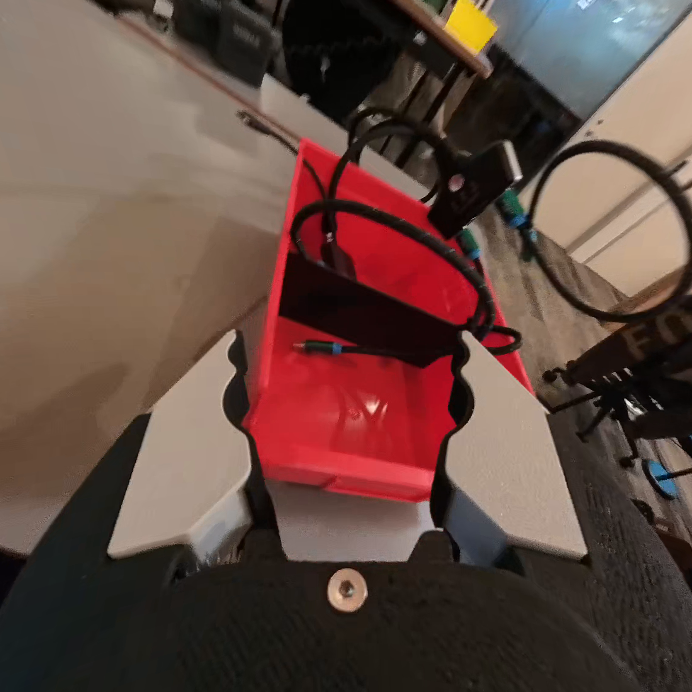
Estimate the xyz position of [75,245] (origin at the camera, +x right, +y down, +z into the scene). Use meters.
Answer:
(-0.208, -0.076, 0.263)

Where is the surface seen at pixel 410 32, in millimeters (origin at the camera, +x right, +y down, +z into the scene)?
(262, -1253, 1396)

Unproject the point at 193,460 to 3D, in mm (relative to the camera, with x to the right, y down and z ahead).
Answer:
(-35, 26, 75)

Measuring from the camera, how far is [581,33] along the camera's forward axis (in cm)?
284.1

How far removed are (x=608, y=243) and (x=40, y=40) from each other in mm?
4888

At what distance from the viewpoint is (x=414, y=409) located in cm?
33.5

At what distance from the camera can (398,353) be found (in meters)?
0.311

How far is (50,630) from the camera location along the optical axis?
4.8cm

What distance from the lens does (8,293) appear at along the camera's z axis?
0.725 ft

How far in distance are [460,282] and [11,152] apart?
419 millimetres

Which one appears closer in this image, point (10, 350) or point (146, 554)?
point (146, 554)

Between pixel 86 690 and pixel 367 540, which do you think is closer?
pixel 86 690

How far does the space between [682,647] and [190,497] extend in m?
0.083

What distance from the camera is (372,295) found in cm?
28.8

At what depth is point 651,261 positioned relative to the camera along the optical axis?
3.918 meters

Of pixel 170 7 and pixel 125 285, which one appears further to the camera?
pixel 170 7

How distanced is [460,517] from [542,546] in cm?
1.5

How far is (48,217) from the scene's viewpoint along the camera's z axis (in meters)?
0.266

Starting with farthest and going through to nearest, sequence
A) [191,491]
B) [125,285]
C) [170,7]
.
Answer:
[170,7]
[125,285]
[191,491]

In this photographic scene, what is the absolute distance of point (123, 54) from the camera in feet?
1.472

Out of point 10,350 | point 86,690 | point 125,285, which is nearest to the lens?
point 86,690

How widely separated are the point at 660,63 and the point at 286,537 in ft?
14.663

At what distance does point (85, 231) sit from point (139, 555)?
30.5 cm
